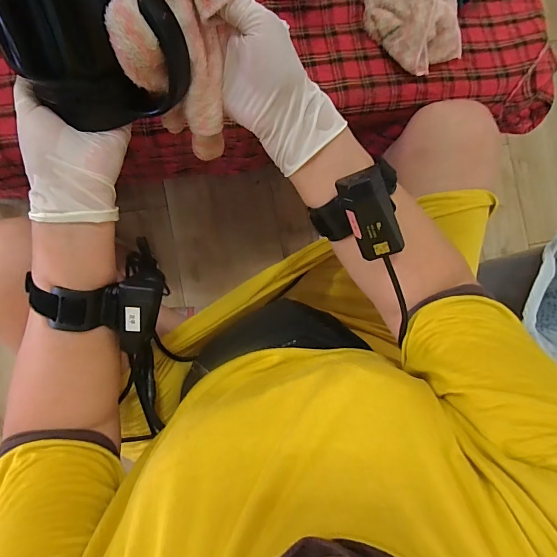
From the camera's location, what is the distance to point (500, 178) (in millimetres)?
987

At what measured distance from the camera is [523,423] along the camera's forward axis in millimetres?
231

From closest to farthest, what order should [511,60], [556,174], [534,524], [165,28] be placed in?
[534,524] < [165,28] < [511,60] < [556,174]

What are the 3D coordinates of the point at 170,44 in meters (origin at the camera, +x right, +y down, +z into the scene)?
(-0.077, -0.166, 0.243)

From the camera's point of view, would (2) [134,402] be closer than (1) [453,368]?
No

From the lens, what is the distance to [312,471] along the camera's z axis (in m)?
0.241

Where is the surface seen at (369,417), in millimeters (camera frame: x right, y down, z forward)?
(58, 90, 262)

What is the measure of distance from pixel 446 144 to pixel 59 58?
1.285ft

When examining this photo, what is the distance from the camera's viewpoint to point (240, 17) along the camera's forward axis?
249 millimetres

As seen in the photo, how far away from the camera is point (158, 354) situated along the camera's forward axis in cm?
41.4

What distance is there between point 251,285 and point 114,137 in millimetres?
243

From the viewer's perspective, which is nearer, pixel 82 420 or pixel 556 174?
pixel 82 420

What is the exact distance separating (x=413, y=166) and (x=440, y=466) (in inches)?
13.00

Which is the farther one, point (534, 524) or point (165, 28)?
point (165, 28)

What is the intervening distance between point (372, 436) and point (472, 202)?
0.991ft

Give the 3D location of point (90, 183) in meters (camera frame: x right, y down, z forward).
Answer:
(-0.150, -0.077, 0.276)

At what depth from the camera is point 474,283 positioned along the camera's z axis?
341mm

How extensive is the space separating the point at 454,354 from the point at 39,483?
0.314 meters

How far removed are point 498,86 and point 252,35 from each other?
37.5cm

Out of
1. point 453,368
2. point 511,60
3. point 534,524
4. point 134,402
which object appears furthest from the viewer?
point 511,60

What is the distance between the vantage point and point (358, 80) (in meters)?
0.445

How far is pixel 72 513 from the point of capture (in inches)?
10.04

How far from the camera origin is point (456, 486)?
213mm
